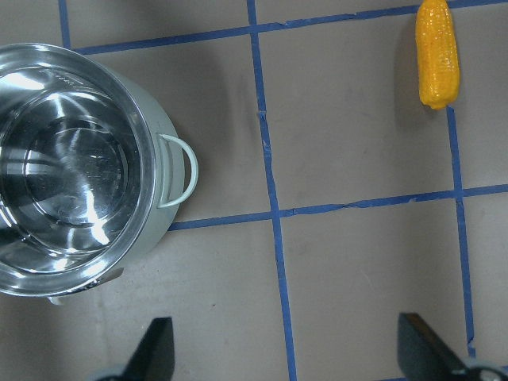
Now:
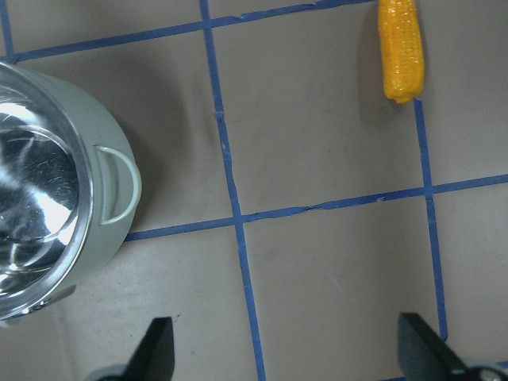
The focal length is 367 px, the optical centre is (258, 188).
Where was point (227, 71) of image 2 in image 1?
[271, 73]
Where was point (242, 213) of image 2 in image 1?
[280, 208]
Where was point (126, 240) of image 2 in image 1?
[169, 229]
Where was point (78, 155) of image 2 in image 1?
[142, 140]
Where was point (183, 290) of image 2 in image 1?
[219, 280]
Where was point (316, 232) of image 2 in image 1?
[349, 229]
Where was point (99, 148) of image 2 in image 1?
[161, 135]
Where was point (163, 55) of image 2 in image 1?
[212, 56]
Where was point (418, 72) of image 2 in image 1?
[454, 80]
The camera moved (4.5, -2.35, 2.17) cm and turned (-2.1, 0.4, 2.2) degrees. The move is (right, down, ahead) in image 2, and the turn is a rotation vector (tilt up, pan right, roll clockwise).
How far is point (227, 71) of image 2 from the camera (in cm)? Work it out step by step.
In image 1: (271, 73)
Lens distortion: small
Without the rotation = (271, 73) rotated by (2.1, -0.4, -2.2) degrees = (264, 58)
Shift in x = 264 − 227 = 37 px
Pixels from centre = 264 − 258 = 6 px
Depth = (focal length × move right − pixels from centre × move ahead) / shift = (367 × 4.5 − 6 × 2.17) / 37 = (1651.5 − 13.02) / 37 = 1638.48 / 37 = 44.3 cm
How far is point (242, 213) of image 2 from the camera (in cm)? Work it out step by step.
In image 1: (280, 208)
Lens distortion: small
Without the rotation = (280, 208) rotated by (2.1, -0.4, -2.2) degrees = (278, 194)
Shift in x = 278 − 242 = 36 px
Pixels from centre = 278 − 258 = 20 px
Depth = (focal length × move right − pixels from centre × move ahead) / shift = (367 × 4.5 − 20 × 2.17) / 36 = (1651.5 − 43.4) / 36 = 1608.1 / 36 = 44.7 cm
